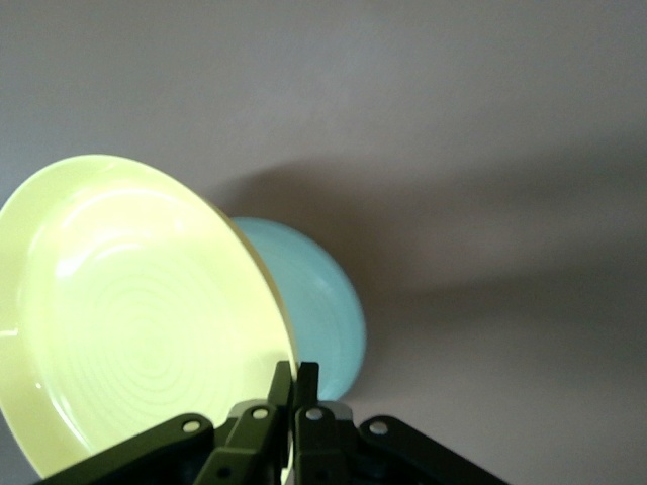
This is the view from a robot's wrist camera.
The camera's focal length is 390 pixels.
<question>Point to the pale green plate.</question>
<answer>142,313</answer>
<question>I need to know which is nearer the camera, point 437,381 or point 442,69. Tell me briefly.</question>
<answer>The closer one is point 442,69.</answer>
